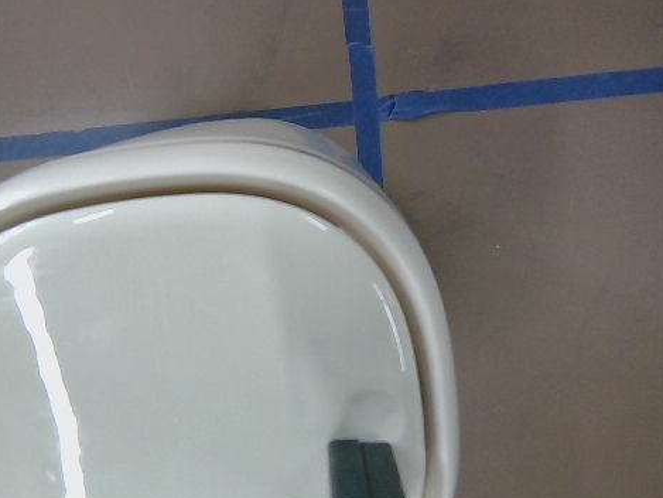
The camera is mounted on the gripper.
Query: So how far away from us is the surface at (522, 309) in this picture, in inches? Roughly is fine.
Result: Approximately 11 inches.
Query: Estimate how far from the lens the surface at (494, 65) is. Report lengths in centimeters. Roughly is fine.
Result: The camera is 26 centimeters from the surface at (494, 65).
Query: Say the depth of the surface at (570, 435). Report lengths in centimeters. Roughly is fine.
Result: Depth: 31 centimeters.
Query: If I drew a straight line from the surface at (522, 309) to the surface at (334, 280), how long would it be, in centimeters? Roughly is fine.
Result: About 17 centimeters apart.
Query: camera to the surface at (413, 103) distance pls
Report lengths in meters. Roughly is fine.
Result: About 0.26 meters from the camera.
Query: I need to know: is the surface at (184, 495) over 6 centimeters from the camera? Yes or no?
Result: Yes.
